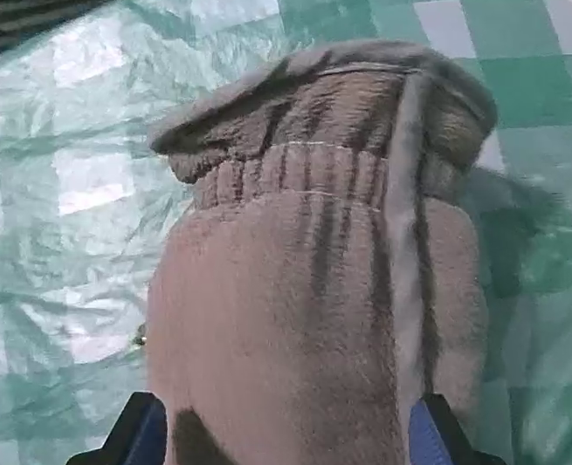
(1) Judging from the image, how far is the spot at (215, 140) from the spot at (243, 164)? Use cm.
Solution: roughly 0.9 centimetres
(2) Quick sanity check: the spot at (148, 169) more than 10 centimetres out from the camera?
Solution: yep
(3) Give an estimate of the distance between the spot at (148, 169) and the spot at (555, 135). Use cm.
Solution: roughly 14.9 centimetres
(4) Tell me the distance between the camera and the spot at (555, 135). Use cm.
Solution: roughly 16.8 centimetres
